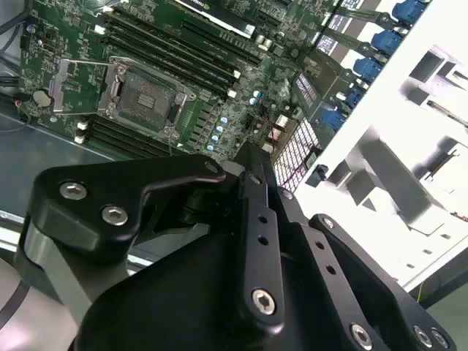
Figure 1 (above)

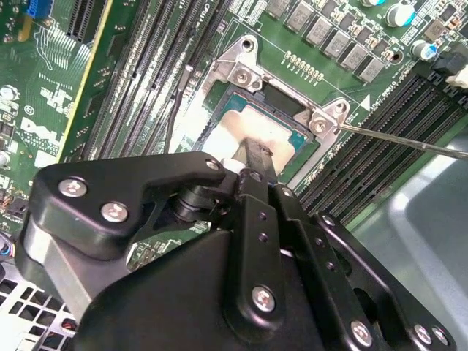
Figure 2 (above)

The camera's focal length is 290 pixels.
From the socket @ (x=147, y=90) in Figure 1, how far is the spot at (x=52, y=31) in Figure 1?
roughly 4.4 inches
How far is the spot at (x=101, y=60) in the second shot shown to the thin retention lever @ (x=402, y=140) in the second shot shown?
roughly 4.9 inches
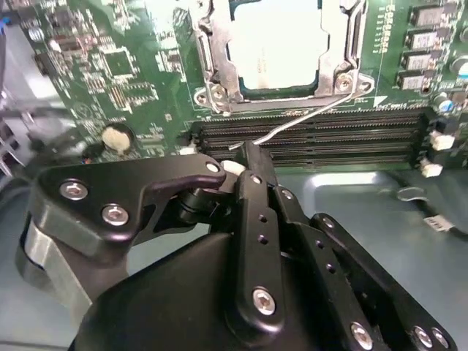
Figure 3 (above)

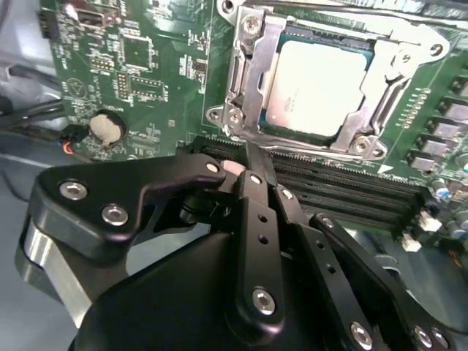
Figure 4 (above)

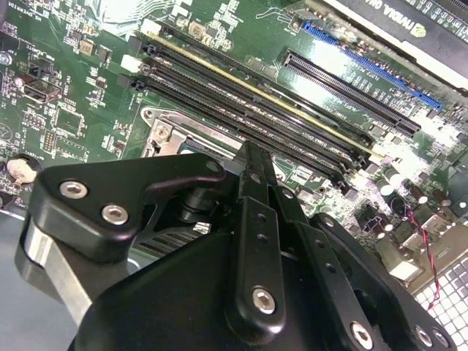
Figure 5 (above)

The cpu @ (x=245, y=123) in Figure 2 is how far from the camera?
roughly 5.8 inches
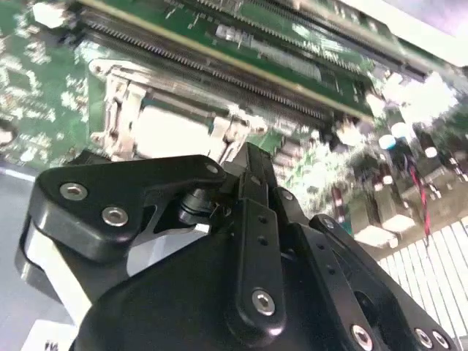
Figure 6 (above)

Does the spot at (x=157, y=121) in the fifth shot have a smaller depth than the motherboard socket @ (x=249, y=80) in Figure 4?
no
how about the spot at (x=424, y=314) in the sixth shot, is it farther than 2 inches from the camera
yes
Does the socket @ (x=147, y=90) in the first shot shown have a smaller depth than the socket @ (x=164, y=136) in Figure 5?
no
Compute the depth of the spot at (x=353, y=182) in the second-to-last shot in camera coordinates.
roughly 7.1 inches
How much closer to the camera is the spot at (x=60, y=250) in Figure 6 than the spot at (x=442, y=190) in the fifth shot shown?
5.2 inches
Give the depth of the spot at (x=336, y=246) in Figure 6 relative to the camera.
roughly 4.2 inches
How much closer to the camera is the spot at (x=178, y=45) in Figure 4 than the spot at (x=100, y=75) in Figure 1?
7.2 inches
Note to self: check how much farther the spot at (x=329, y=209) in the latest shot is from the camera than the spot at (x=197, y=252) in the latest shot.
roughly 6.0 inches
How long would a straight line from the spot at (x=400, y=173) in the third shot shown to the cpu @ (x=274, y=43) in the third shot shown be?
roughly 4.9 inches
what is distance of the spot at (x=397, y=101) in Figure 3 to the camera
roughly 6.5 inches
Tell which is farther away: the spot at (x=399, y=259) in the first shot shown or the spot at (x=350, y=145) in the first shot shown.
the spot at (x=399, y=259) in the first shot shown
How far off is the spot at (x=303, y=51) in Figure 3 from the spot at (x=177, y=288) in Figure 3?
roughly 5.1 inches
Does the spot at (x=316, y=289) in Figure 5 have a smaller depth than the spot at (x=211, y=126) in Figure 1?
yes
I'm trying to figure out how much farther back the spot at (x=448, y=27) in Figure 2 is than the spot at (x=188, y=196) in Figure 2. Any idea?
roughly 0.9 inches
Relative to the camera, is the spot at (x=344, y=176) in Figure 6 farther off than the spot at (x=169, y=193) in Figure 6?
yes
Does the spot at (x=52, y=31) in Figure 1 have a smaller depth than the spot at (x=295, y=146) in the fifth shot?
no
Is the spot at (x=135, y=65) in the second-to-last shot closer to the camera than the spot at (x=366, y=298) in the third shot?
no
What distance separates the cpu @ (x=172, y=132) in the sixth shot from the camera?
roughly 6.9 inches
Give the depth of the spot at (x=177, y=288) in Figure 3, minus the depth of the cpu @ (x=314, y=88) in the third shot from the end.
-3.0 inches
